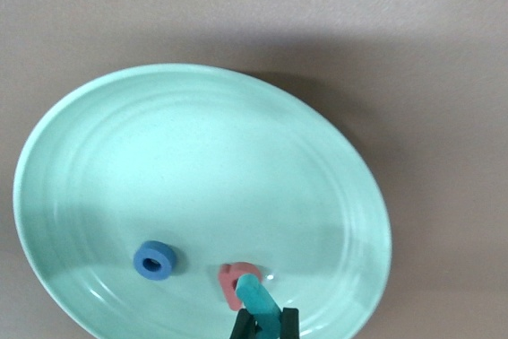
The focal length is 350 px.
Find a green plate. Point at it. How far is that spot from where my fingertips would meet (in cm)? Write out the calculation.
Where the fingertips would meet: pixel (267, 329), depth: about 16.4 cm
Green plate: pixel (296, 176), depth: about 18.2 cm
Ahead = object depth - fingertip depth = 18.2 - 16.4 = 1.8 cm
Right of the fingertips: about 1.4 cm
Down from the fingertips: about -7.3 cm
Total distance = sqrt(ahead^2 + right^2 + down^2) = sqrt(1.8^2 + 1.4^2 + (-7.3)^2) = 7.6 cm
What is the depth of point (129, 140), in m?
0.175
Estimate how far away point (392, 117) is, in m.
0.171
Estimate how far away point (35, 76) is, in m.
0.170
